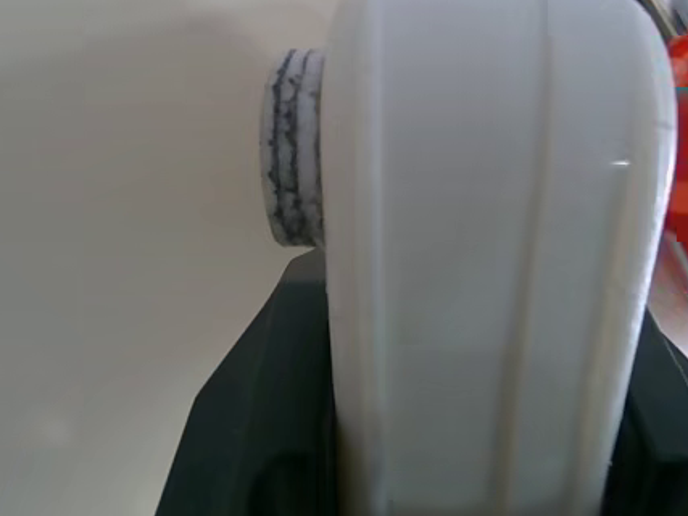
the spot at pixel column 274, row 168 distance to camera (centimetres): 6.6
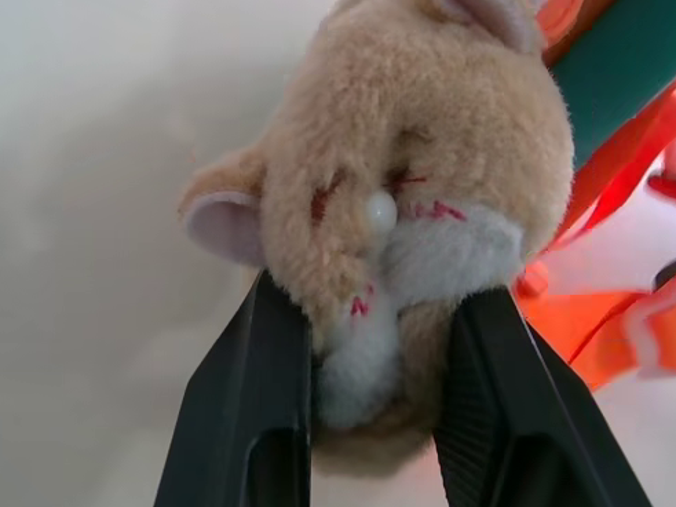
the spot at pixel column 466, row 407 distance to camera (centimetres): 6.8
